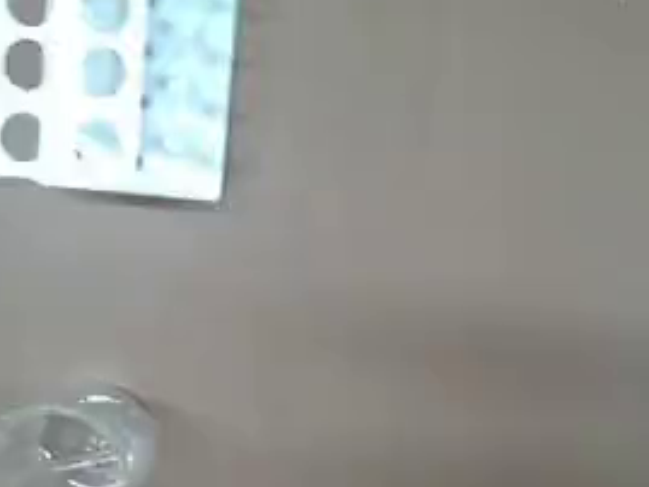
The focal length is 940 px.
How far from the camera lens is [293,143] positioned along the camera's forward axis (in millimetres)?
540

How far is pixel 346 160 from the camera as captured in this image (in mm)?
541

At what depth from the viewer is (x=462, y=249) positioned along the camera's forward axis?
54.1cm

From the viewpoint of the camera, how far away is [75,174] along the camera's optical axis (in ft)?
1.442

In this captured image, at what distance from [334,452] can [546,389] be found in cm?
13.0

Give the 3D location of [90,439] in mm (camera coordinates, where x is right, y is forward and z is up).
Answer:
(-135, 536, -114)

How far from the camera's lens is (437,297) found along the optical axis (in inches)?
21.27

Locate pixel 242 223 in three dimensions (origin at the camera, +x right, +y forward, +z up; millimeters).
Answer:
(-46, 539, 10)

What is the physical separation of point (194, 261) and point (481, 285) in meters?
0.165

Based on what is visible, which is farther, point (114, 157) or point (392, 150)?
point (392, 150)

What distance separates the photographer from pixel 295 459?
539mm

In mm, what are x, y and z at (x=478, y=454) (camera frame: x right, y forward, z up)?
(91, 540, -125)

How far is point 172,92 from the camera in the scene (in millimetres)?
531

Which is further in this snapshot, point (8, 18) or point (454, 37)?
point (454, 37)

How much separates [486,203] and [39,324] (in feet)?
0.867

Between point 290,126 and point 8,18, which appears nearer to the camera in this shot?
point 8,18

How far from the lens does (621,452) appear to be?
54.1cm

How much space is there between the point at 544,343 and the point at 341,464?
138mm

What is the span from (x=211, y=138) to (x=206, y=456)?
0.182 metres

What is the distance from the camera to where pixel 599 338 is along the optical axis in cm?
54.2

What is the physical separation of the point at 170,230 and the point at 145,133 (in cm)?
5.5
